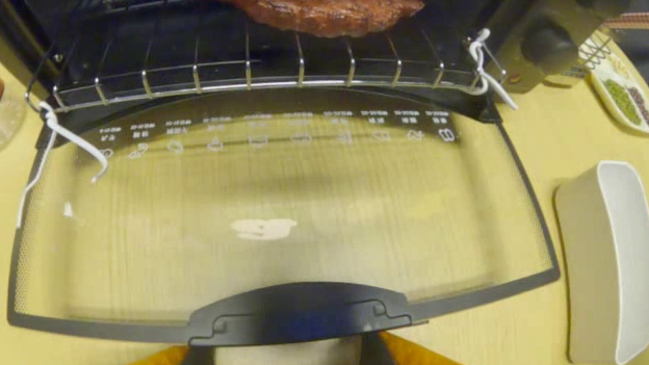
How far into the scene is the spot at [147, 338], counting from the camera?
(A) 7.3 cm
(B) 10.3 cm
(B)

The spot at [362, 11] is how far from the camera?
(A) 14.3 cm
(B) 22.3 cm
(A)

dist the spot at [135, 239] to the spot at [147, 338]?
(A) 12.6 cm
(B) 6.7 cm
(C) 1.9 cm
(D) 3.6 cm
(B)

What depth does the camera see the spot at [365, 72] at?
(A) 16.0 cm
(B) 89.8 cm
(C) 50.5 cm
(D) 28.4 cm
(A)

How far off is the spot at [412, 334] from whoever took this picture?
(A) 30.4 cm
(B) 8.0 cm
(C) 15.6 cm
(C)

So how far away from us is the spot at [136, 194] in this picture?
(A) 16.1 cm
(B) 35.0 cm
(C) 76.0 cm
(A)

I'd like the distance from the camera to the spot at [143, 252].
(A) 14.9 cm
(B) 7.0 cm
(C) 31.7 cm
(A)

